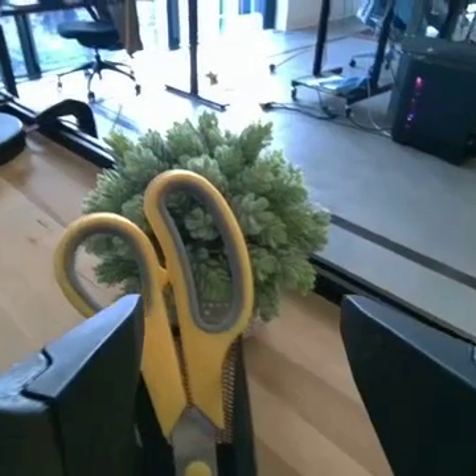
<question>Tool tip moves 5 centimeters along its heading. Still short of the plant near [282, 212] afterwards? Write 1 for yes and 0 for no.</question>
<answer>1</answer>
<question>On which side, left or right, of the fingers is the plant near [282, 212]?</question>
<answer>Right</answer>
